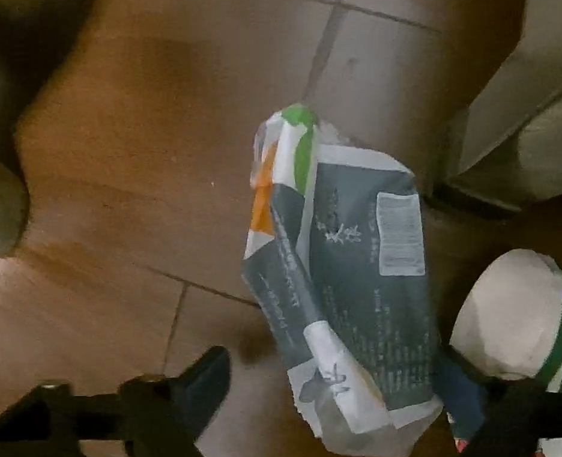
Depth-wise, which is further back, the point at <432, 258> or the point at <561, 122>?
The point at <432, 258>.
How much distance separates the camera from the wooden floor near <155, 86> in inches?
Approx. 7.8 in.
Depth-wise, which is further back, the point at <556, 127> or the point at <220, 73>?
The point at <220, 73>.
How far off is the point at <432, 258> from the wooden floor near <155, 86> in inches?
Approx. 5.7 in.
